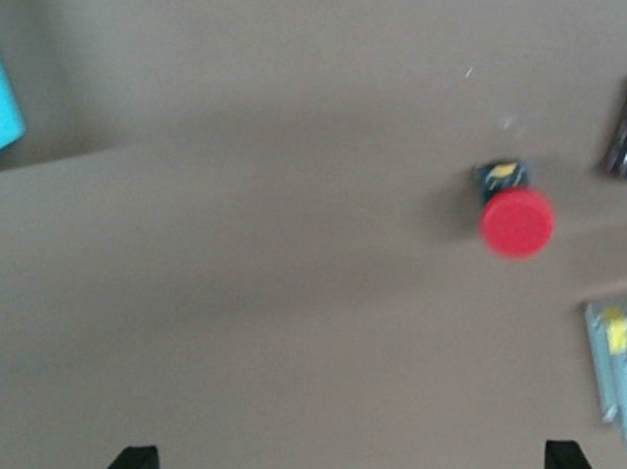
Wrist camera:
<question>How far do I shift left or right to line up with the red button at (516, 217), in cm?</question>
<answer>7 centimetres to the right, roughly.</answer>
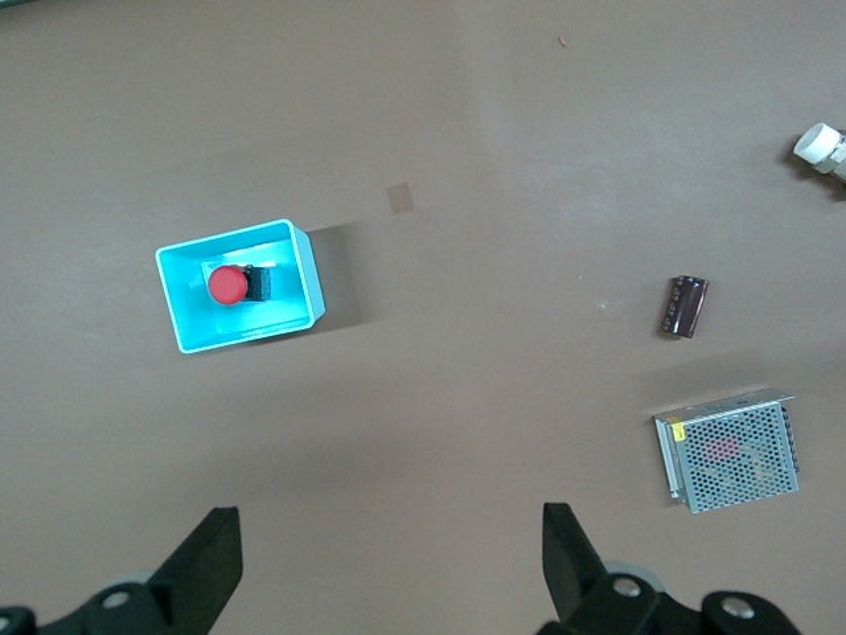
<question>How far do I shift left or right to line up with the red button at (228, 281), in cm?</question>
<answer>18 centimetres to the left, roughly.</answer>
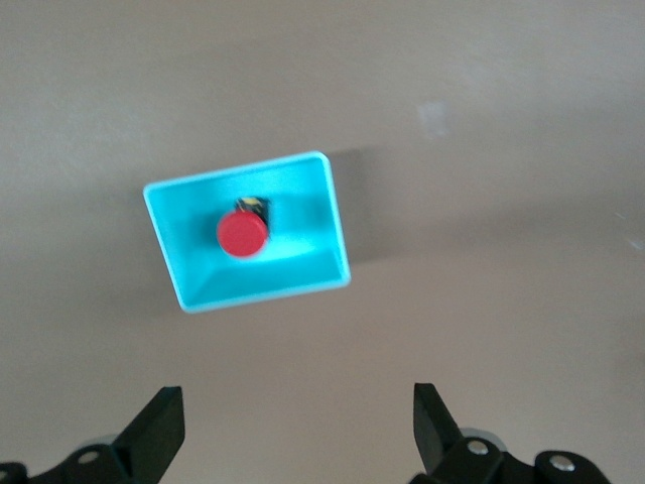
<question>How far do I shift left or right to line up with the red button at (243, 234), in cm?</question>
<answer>5 centimetres to the left, roughly.</answer>
